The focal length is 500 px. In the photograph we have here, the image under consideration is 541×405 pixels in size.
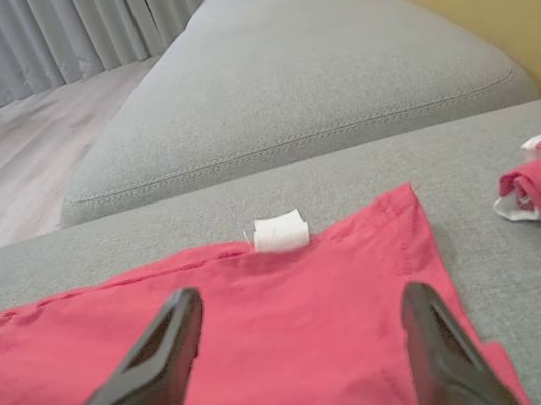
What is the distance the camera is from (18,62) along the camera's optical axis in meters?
3.600

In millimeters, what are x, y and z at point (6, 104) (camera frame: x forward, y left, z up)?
(3701, 1873, 686)

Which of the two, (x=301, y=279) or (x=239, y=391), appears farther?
(x=301, y=279)

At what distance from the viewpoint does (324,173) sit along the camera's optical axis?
324 millimetres

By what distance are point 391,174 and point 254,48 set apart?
0.542 meters

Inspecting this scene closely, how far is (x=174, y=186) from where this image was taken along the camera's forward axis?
1.753ft

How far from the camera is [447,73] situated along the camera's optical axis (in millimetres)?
528

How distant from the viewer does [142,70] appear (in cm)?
322.3

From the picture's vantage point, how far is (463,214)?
8.95 inches

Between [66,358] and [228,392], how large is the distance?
0.271 ft

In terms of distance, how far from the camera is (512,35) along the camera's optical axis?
0.599 metres

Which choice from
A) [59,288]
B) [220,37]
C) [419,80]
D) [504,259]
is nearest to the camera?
[504,259]

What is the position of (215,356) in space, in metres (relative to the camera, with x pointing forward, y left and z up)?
(0.183, 0.021, -0.058)

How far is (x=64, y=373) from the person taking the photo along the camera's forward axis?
19.3 cm

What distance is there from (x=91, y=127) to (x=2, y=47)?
1749 millimetres

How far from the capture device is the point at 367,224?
0.221 m

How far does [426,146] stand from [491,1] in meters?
0.431

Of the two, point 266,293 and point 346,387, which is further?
point 266,293

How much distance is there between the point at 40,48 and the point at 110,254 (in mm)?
3734

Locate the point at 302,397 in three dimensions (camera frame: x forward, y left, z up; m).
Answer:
(0.148, -0.010, -0.061)

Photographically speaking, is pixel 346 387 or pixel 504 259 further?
pixel 504 259

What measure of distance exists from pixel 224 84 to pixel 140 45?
3.174 meters

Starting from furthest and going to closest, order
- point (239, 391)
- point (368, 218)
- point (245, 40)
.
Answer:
point (245, 40) → point (368, 218) → point (239, 391)
